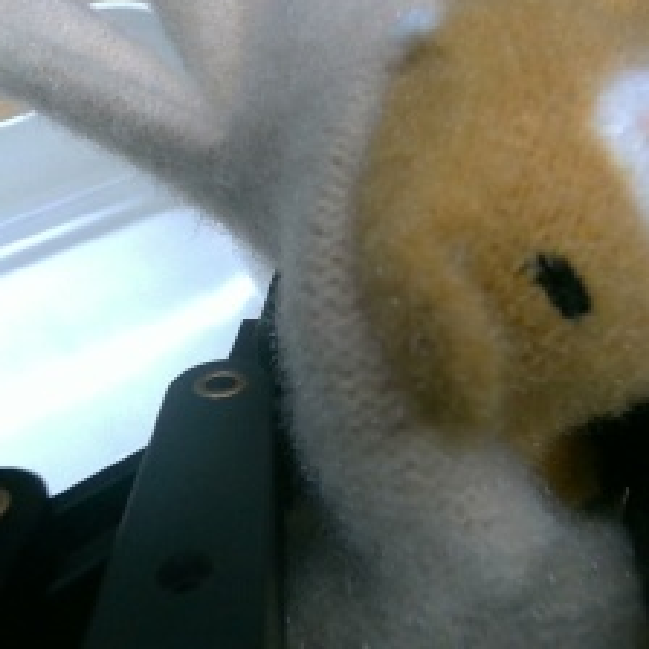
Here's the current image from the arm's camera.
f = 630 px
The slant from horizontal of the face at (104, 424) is 0 degrees.
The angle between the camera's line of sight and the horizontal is 69 degrees.
